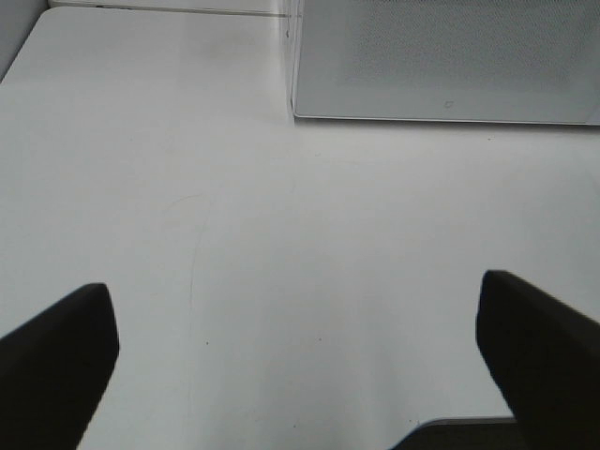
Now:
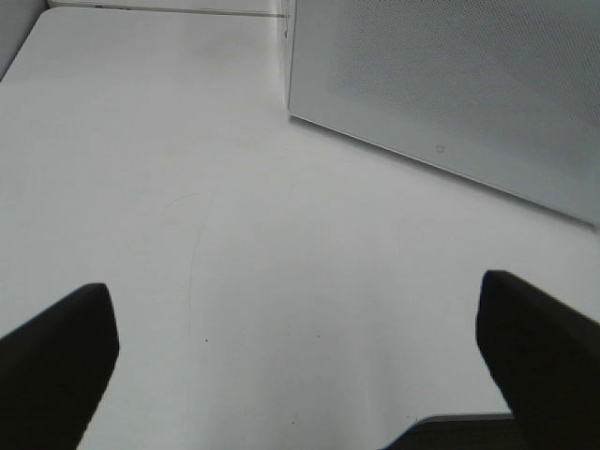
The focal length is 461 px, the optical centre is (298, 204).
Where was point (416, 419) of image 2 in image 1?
[418, 423]
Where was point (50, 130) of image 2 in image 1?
[50, 131]
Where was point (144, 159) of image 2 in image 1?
[145, 160]
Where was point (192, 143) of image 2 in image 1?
[193, 144]
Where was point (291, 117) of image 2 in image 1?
[296, 118]
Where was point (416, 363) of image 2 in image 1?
[418, 366]
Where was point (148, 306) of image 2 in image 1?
[149, 308]
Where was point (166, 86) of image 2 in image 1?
[167, 87]
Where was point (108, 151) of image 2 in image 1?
[109, 152]
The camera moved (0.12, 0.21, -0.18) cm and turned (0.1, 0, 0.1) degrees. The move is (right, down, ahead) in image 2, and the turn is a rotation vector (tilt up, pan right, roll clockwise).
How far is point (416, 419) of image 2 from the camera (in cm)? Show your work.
Same point in image 1: (418, 423)
Lens distortion: small
Corrected for the turn = (418, 423) rotated by (-0.1, 0, -0.1) degrees = (418, 424)
Disparity in y = 424 - 419 = 5 px, too small to triangulate
Depth ≈ 34.2 cm
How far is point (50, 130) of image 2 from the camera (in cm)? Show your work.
Same point in image 1: (50, 131)
Lens distortion: small
Corrected for the turn = (50, 131) rotated by (-0.1, 0, -0.1) degrees = (50, 132)
Disparity in y = 132 - 130 = 2 px, too small to triangulate
Depth ≈ 51.2 cm
